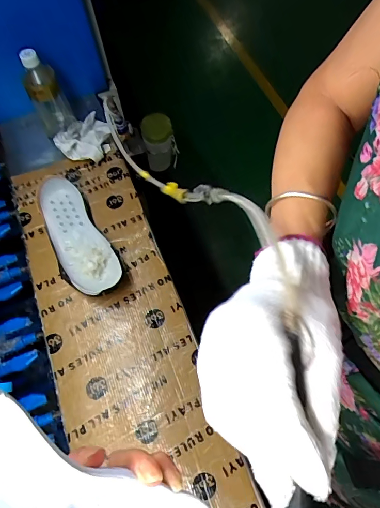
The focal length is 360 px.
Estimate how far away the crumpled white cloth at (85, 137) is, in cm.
73.7
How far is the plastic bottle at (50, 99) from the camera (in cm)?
68.0
